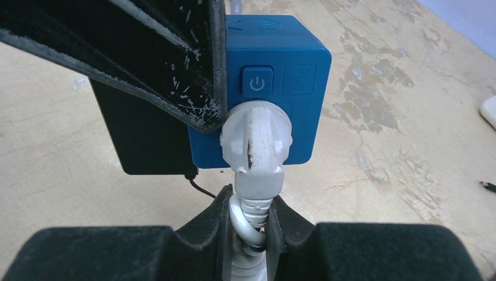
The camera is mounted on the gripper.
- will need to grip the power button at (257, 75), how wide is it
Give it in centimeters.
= 1.2
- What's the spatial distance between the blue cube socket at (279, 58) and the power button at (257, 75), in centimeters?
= 1.0
